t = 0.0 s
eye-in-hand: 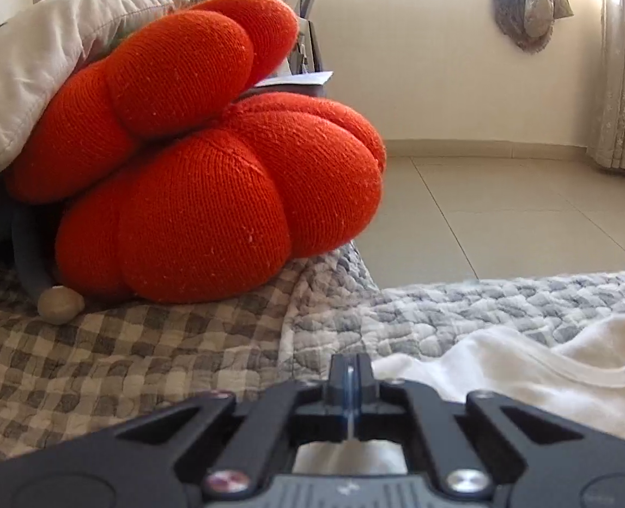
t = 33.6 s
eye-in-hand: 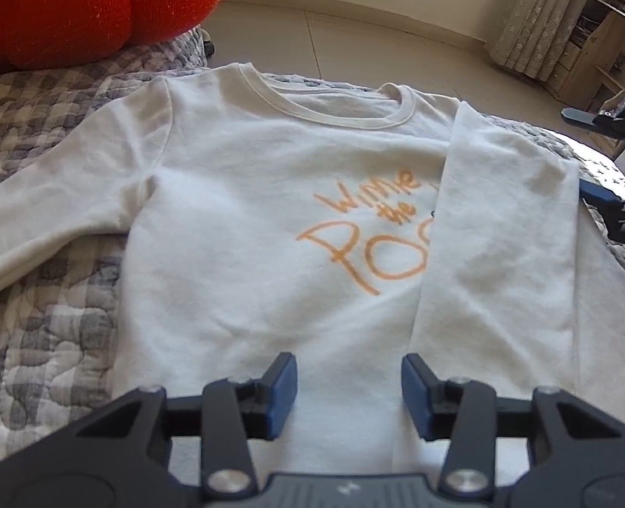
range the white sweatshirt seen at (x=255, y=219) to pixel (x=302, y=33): 168.8 centimetres
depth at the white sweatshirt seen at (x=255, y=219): 22.2 centimetres
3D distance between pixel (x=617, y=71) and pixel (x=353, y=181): 250.7 centimetres
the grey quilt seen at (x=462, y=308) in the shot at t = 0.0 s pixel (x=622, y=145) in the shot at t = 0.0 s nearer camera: the grey quilt seen at (x=462, y=308) in the shot at t = 0.0 s
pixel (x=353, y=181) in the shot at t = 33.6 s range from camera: 26.1 centimetres
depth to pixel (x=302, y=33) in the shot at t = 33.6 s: 161.4 centimetres
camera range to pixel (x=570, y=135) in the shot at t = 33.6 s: 166.6 centimetres
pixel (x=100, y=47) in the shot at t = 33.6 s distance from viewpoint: 31.3 centimetres
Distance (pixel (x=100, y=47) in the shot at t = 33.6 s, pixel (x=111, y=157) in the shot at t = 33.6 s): 17.8 centimetres
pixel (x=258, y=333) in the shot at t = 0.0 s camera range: 29.9 centimetres
